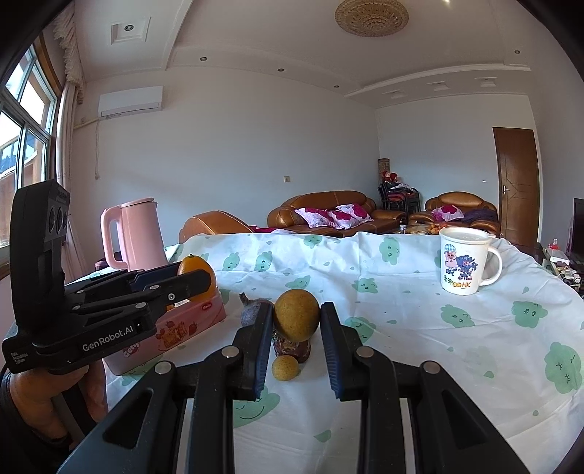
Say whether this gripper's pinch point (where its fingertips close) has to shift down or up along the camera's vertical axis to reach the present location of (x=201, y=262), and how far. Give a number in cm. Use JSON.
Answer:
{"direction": "up", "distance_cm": 2.7}

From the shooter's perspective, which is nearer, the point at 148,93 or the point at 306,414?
the point at 306,414

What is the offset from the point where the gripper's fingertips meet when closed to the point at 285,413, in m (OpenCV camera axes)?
(-0.009, 0.099, 0.022)

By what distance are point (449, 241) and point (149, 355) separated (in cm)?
45.1

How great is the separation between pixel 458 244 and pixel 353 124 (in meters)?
4.387

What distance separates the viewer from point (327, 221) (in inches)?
105.78

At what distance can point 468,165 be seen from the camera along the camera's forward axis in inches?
114.69

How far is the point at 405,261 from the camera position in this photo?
0.411m

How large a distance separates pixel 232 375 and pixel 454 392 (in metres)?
0.079

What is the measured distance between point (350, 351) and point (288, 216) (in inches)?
108.38

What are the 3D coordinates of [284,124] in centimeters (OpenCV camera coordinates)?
(-15.0, -189.4, 295.8)

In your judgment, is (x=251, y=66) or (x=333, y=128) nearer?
(x=251, y=66)

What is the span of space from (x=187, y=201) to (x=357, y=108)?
12.304ft

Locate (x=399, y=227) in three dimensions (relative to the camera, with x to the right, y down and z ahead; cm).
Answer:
(162.1, -37.2, 321.6)

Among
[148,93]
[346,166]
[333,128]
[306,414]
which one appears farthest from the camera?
[346,166]

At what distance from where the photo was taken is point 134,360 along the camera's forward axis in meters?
0.195

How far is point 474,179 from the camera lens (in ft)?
9.476

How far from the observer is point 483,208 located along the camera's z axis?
2.535 m

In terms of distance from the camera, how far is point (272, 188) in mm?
2997

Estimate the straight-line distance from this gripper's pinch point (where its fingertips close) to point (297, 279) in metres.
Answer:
0.311

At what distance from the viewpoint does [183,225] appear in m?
2.360

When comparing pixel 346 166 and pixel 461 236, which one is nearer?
pixel 461 236

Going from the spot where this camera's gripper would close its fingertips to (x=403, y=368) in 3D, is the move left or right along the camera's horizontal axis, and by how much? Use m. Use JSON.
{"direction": "right", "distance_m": 0.040}

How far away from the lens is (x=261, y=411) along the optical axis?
15.3cm

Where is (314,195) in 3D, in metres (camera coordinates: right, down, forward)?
(0.278, -0.810, 3.193)

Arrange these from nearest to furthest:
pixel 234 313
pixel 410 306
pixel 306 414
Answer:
pixel 306 414 → pixel 410 306 → pixel 234 313

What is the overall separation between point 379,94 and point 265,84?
2252mm
